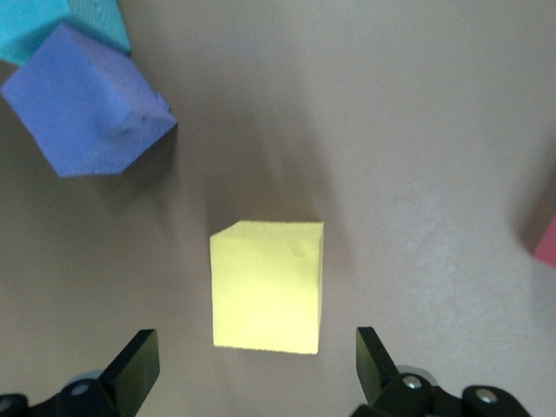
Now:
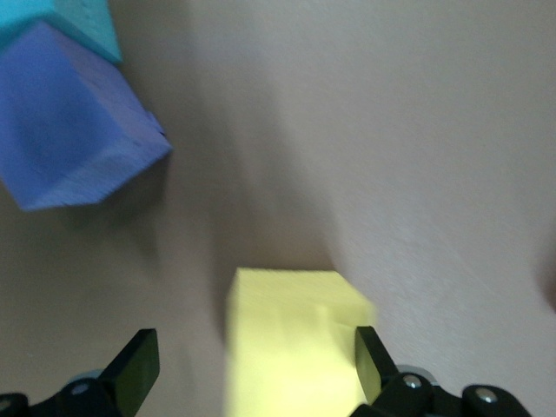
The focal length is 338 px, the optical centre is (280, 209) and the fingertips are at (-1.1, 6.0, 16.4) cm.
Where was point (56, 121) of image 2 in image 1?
[77, 104]
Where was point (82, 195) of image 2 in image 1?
[106, 165]
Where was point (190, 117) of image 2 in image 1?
[191, 94]
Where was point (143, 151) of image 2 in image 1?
[151, 126]
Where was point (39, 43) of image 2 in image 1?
[60, 41]
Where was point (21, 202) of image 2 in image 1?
[59, 171]
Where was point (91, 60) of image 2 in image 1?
[105, 51]
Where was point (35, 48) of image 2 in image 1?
[57, 45]
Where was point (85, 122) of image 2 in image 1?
[99, 103]
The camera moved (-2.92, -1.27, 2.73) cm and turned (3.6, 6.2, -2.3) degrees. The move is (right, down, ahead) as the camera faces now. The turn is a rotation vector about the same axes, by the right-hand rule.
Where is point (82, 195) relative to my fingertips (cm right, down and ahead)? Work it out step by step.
In image 1: (106, 165)
Lens distortion: small
Corrected for the turn = (106, 165) rotated by (-3.6, -6.2, 2.3) degrees = (60, 176)
Shift in x = 60 - 82 = -22 px
Pixels from centre = 60 - 280 = -220 px
Depth = (focal length * move right - pixels from centre * move ahead) / shift = (338 * (-2.92) - (-220) * 2.73) / (-22) = (-986.96 - (-600.6)) / (-22) = -386.36 / (-22) = 17.6 cm
Right of the camera = (x - centre x) * depth / focal length = (82 - 280) * 17.6 / 338 = -10.3 cm
Down from the camera = (y - centre y) * depth / focal length = (195 - 209) * 17.6 / 338 = -0.7 cm
From the fingertips = (right, down, depth) - fingertips = (-10.3, -0.7, 17.6) - (-1.1, 6.0, 16.4) = (-9.2, -6.7, 1.2) cm
Between the fingers? no
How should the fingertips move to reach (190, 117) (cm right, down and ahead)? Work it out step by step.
In image 1: (191, 94)
Lens distortion: small
Corrected for the turn = (191, 94) rotated by (-3.6, -6.2, 2.3) degrees = (157, 110)
Shift in x = 157 - 190 = -33 px
Pixels from centre = 157 - 280 = -123 px
Depth = (focal length * move right - pixels from centre * move ahead) / shift = (338 * (-2.92) - (-123) * 2.73) / (-33) = (-986.96 - (-335.79)) / (-33) = -651.17 / (-33) = 19.7 cm
Right of the camera = (x - centre x) * depth / focal length = (190 - 280) * 19.7 / 338 = -5.2 cm
Down from the camera = (y - centre y) * depth / focal length = (117 - 209) * 19.7 / 338 = -5.4 cm
From the fingertips = (right, down, depth) - fingertips = (-5.2, -5.4, 19.7) - (-1.1, 6.0, 16.4) = (-4.1, -11.4, 3.3) cm
Between the fingers? no
